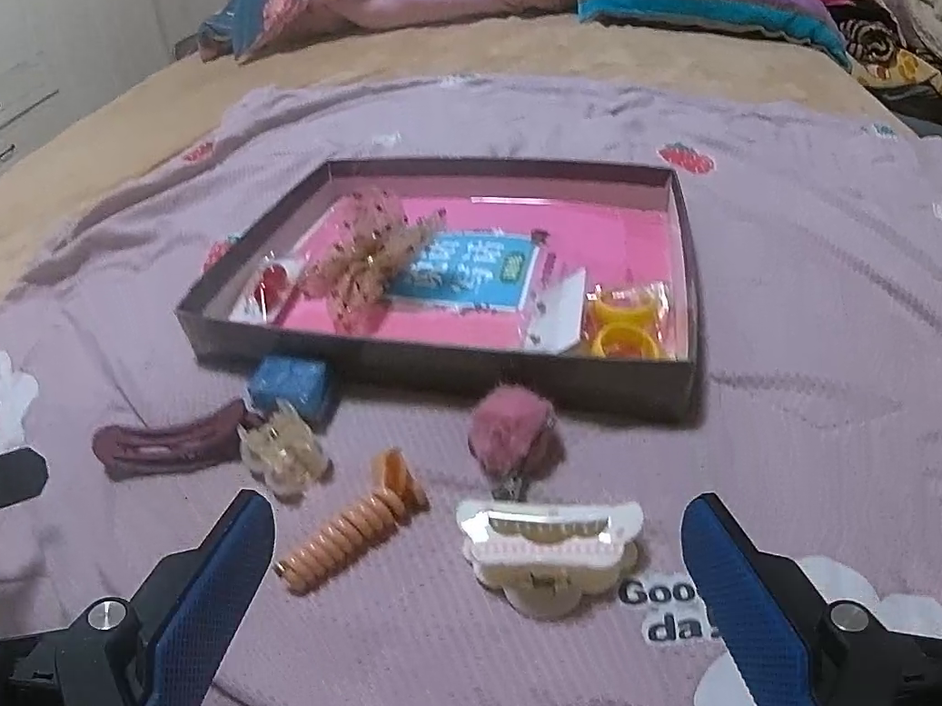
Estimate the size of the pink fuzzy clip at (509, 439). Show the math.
Physical span ≈ 4.2 cm
Opposite edges: (483, 469), (545, 400)
Span in pixels = √((545 - 483)² + (469 - 400)²) = 93 px
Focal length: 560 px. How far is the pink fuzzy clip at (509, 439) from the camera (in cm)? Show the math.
Depth = focal length × physical span / span in pixels = 560 × 4.2 / 93 = 25.3 cm
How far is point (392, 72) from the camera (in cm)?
86.5
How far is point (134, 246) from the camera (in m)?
0.473
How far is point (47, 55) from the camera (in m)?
1.656
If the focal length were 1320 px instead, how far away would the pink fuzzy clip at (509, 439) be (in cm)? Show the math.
Depth = focal length × physical span / span in pixels = 1320 × 4.2 / 93 = 59.6 cm
